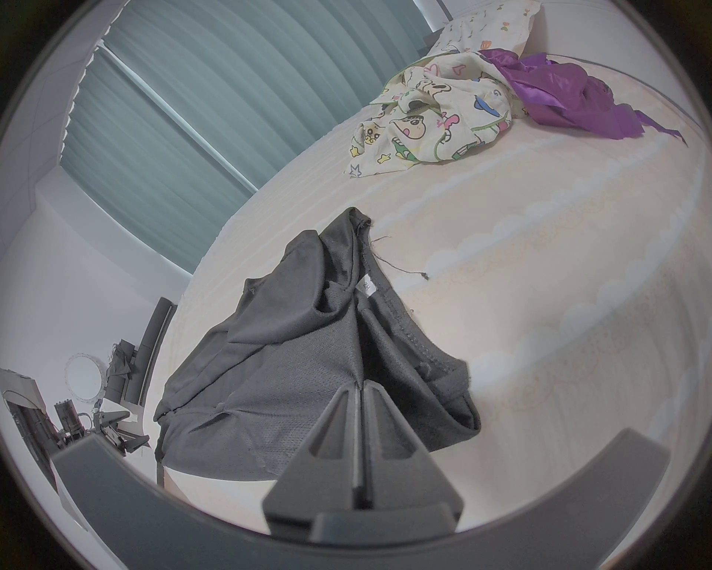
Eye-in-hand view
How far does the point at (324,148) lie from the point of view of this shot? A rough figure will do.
about 0.63 m
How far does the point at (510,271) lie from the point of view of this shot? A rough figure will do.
about 0.10 m
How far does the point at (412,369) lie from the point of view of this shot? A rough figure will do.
about 0.09 m
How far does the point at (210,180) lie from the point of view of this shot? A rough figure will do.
about 1.27 m
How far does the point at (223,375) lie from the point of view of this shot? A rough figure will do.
about 0.20 m
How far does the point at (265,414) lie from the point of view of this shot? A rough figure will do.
about 0.13 m
